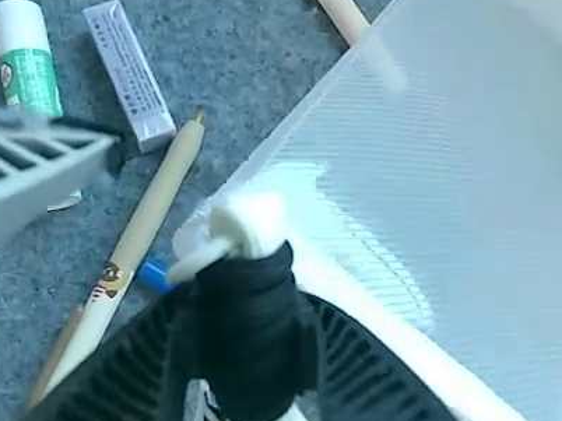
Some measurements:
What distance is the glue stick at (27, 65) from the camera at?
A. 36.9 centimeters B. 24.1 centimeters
B.
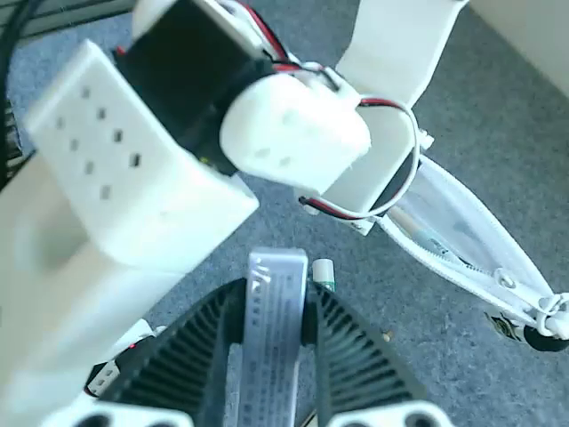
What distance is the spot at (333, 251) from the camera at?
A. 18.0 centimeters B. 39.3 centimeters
B.
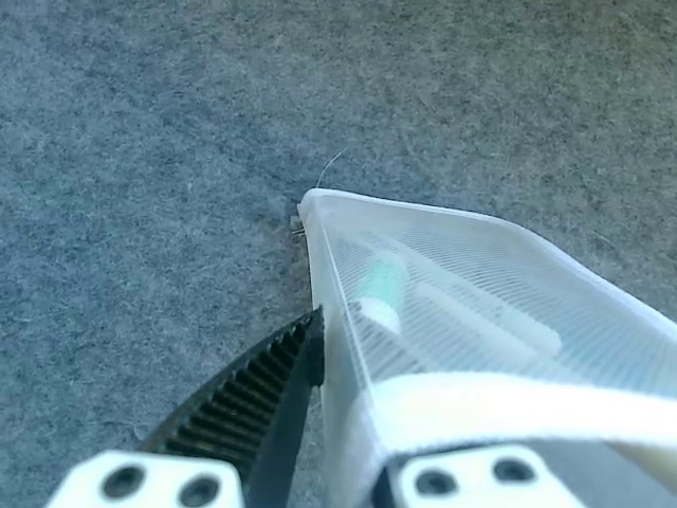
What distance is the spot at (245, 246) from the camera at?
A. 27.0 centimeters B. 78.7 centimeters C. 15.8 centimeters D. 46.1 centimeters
A.
